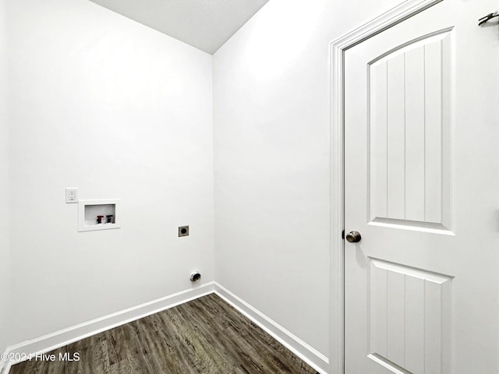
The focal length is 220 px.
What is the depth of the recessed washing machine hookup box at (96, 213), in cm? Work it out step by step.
Edges: (77, 217), (118, 217)
Real size ≈ 34.7 cm
Apparent size = 118 − 77 = 41 px
Distance = focal length × real size / apparent size = 220 × 34.7 / 41 = 186.2 cm
